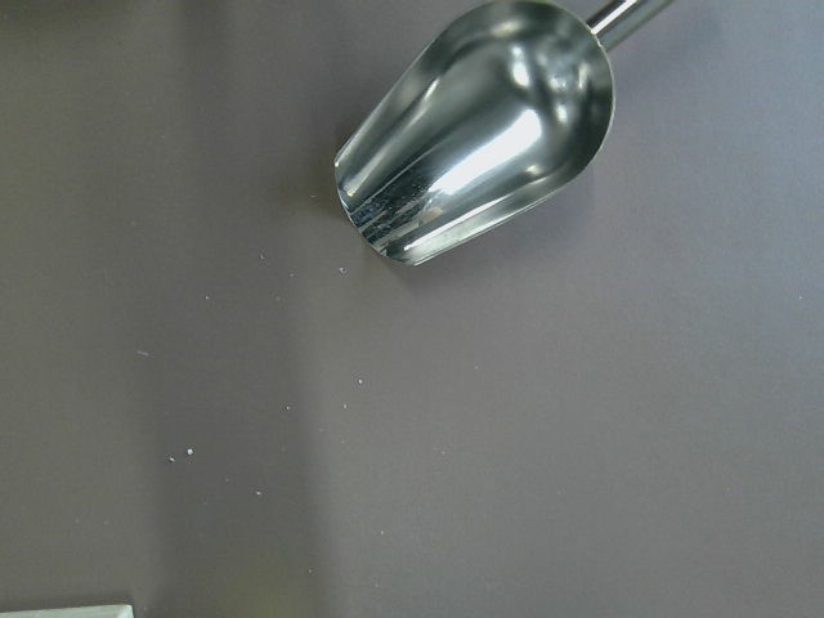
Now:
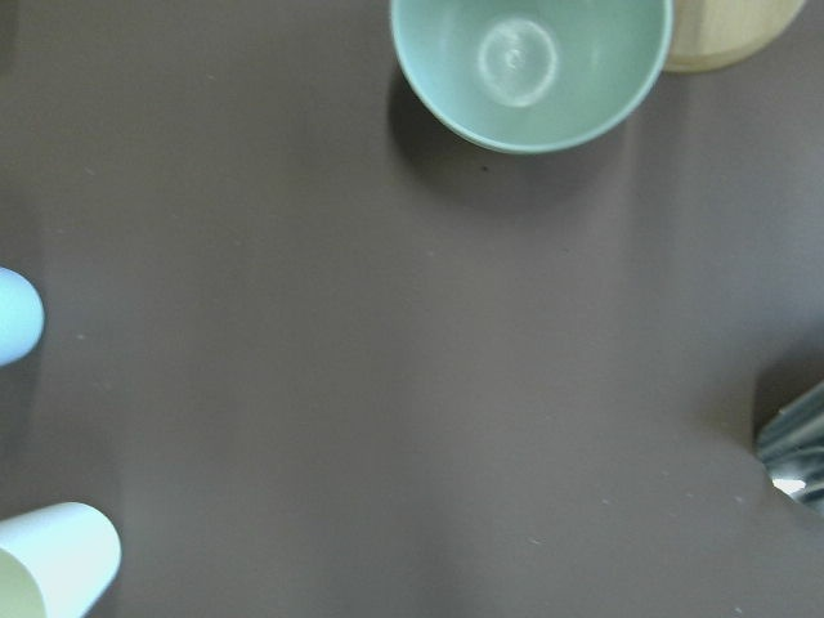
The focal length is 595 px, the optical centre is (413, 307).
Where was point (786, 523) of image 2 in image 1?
[393, 285]
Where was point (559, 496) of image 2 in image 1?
[159, 302]
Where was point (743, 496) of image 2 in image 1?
[345, 265]
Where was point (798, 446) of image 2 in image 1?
[373, 197]
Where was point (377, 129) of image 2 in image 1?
out of view
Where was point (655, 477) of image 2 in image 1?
[253, 262]
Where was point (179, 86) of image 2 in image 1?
out of view
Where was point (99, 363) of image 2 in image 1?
out of view
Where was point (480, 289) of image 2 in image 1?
[33, 99]
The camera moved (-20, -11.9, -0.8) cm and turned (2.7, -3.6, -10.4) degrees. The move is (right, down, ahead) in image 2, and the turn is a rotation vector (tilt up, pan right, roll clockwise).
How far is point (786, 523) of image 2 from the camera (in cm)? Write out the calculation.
Same point in image 1: (393, 285)
Lens distortion: small
Without the rotation = (393, 285) rotated by (-2.7, 3.6, 10.4) degrees = (432, 313)
Disparity in x = 432 − 786 = -354 px
Pixels from centre = 432 − 413 = 19 px
Depth = (focal length × move right − pixels from centre × move ahead) / disparity = (595 × (-20) − 19 × (-0.8)) / (-354) = (-11900 − (-15.2)) / (-354) = -11884.8 / (-354) = 33.6 cm
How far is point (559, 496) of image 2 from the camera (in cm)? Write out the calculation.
Same point in image 1: (159, 302)
Lens distortion: small
Without the rotation = (159, 302) rotated by (-2.7, 3.6, 10.4) degrees = (205, 288)
Disparity in x = 205 − 559 = -354 px
Pixels from centre = 205 − 413 = -208 px
Depth = (focal length × move right − pixels from centre × move ahead) / disparity = (595 × (-20) − (-208) × (-0.8)) / (-354) = (-11900 − 166.4) / (-354) = -12066.4 / (-354) = 34.1 cm
